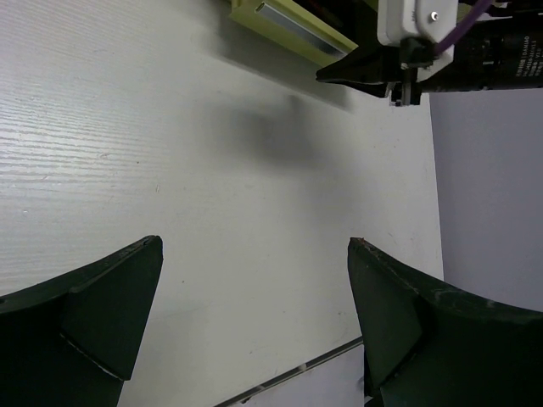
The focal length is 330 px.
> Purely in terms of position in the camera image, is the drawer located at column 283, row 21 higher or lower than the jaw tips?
Higher.
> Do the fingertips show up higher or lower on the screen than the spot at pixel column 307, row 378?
Higher.
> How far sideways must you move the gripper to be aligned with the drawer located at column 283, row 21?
Right 0.8 in.
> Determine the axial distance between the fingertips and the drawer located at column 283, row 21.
9.6 in.
